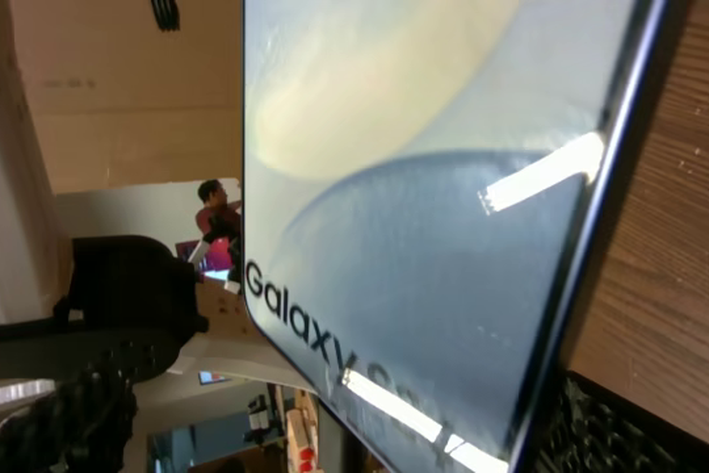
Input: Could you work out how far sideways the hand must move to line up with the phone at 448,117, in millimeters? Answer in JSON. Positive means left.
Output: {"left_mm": -13}
